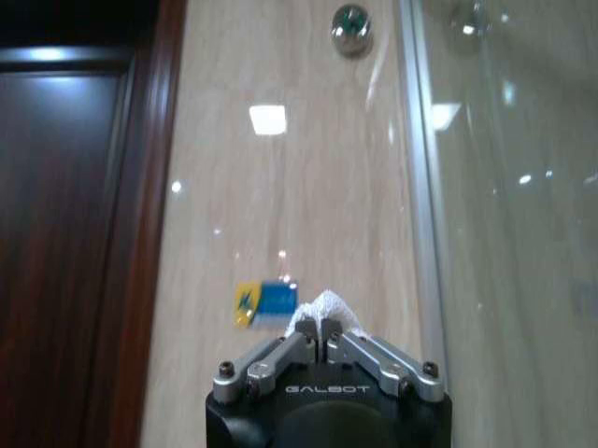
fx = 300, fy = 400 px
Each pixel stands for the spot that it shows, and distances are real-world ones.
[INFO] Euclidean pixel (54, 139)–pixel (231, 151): 21 inches
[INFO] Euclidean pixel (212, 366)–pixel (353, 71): 22 inches
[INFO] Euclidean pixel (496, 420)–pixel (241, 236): 19 inches
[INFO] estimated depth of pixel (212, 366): 22 inches
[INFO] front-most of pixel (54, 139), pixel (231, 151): pixel (231, 151)
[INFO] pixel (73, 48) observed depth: 32 inches
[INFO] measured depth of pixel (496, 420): 17 inches
